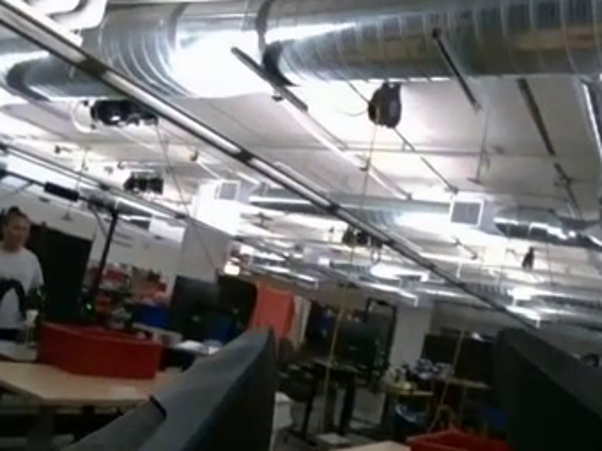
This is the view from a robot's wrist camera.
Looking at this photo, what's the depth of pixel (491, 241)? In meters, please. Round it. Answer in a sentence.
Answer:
Pixel (491, 241) lies at roughly 5.31m from the camera.
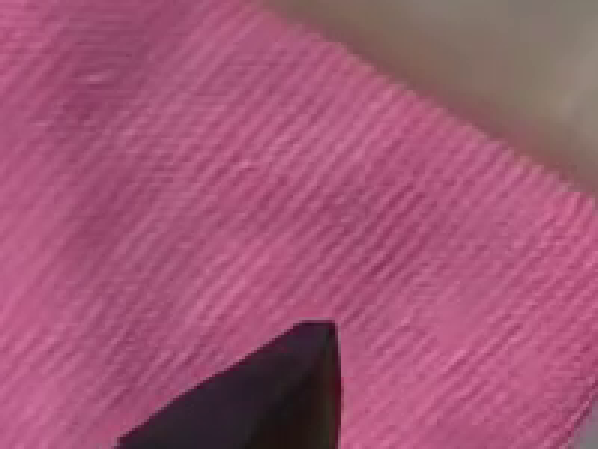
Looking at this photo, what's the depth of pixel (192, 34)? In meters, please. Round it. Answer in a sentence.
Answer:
Pixel (192, 34) lies at roughly 0.13m from the camera.
